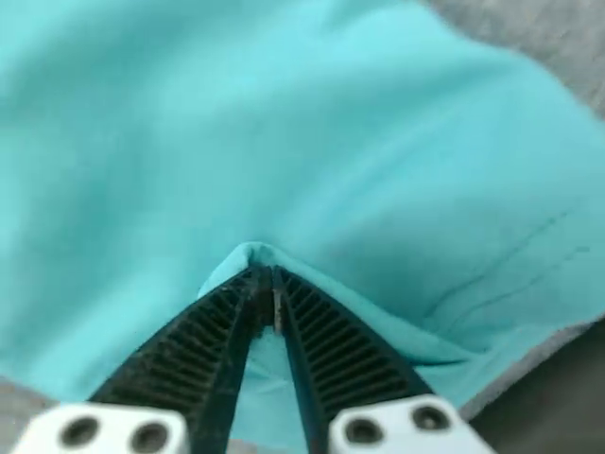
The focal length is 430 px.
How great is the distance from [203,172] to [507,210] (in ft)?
0.289

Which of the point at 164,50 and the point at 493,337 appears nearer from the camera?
the point at 164,50

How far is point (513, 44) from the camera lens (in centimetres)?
11.4

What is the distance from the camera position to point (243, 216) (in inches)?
5.12

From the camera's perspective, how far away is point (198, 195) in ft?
0.421

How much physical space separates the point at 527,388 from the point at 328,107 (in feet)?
0.407

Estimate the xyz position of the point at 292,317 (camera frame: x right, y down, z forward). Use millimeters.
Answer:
(-1, 24, 107)

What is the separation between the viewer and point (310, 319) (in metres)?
0.107

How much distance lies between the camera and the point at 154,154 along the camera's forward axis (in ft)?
0.408

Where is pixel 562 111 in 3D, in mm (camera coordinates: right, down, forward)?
(70, -29, 113)

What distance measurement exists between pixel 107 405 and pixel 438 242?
0.311 feet

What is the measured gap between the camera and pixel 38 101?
0.385ft

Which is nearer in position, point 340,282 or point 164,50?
point 164,50

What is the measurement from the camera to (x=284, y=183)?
4.96 inches

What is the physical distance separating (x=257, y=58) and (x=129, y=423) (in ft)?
0.292

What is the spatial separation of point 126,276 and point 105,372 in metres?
0.036

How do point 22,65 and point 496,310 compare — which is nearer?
point 22,65

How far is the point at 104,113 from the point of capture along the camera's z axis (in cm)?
12.0

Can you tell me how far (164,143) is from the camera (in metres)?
0.123

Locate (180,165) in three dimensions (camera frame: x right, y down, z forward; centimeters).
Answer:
(-3.4, -1.6, 12.5)

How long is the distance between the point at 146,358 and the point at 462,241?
0.092 metres
